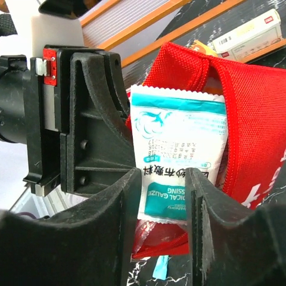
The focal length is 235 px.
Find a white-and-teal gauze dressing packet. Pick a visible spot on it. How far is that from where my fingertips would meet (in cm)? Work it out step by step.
Where the fingertips would meet: at (162, 171), depth ≈ 14.9 cm
White-and-teal gauze dressing packet: at (178, 137), depth ≈ 13.2 cm
Ahead = object depth - fingertip depth = 13.2 - 14.9 = -1.7 cm
Right of the fingertips ≈ 1.0 cm
Down from the fingertips ≈ -2.1 cm
Total distance = sqrt(ahead^2 + right^2 + down^2) = sqrt((-1.7)^2 + 1.0^2 + (-2.1)^2) = 2.9 cm
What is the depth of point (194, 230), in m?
0.113
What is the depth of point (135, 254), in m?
0.184
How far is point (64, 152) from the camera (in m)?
0.157
